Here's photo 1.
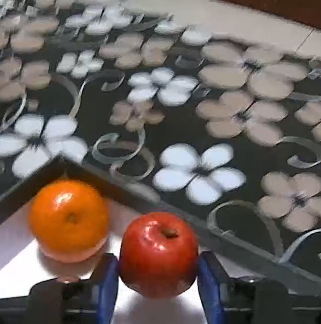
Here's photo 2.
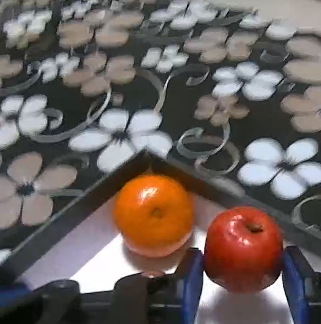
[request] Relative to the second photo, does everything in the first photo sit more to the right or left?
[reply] left
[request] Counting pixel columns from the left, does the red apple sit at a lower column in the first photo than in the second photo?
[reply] yes
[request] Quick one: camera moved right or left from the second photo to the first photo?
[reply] right
